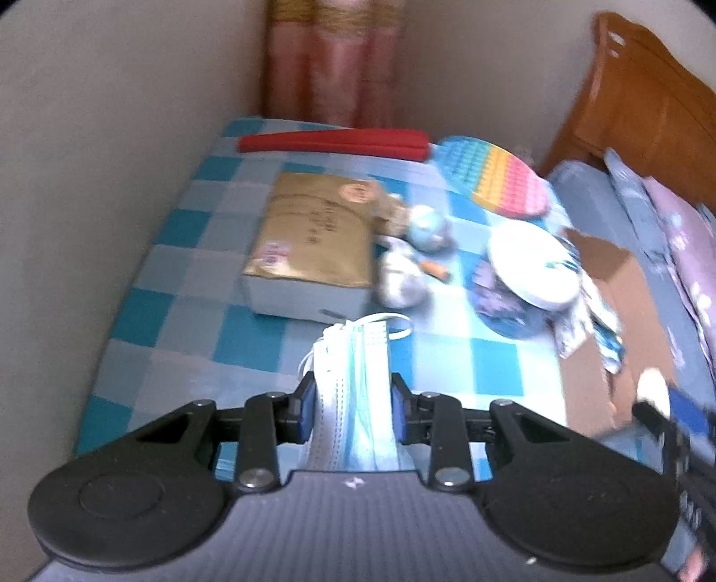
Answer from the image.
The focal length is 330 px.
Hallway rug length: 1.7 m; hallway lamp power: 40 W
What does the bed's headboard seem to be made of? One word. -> Wood
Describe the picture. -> A black gripper holds pale blue and white face masks over a checked table with a gold-topped box, a red folded item, a rainbow pop mat and other small items, beside a bed.
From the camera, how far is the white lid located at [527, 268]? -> roughly 26.8 cm
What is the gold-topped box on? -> The gold-topped box is on a table with a blue and white checked cover.
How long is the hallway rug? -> The hallway rug is 1.7 m long.
